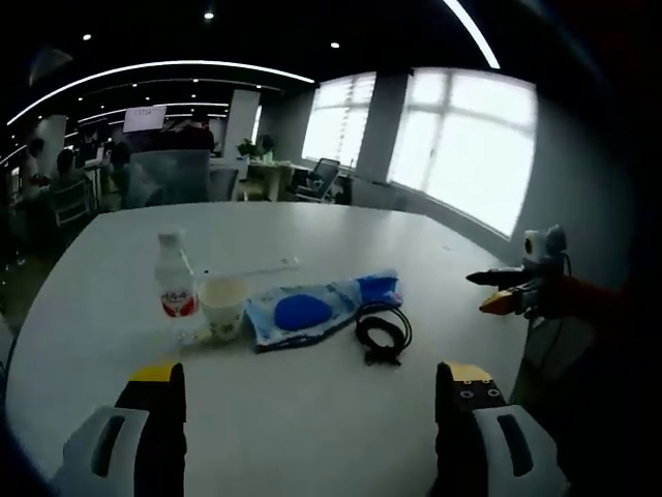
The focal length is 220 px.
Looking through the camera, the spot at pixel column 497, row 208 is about 4.7 feet away.
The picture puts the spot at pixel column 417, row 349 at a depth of 1.1 feet.
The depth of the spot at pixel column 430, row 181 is 6.8 feet.
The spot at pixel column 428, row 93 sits 5.8 feet from the camera.
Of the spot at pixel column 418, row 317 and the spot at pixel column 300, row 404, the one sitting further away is the spot at pixel column 418, row 317.
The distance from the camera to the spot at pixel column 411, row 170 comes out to 7.5 feet.
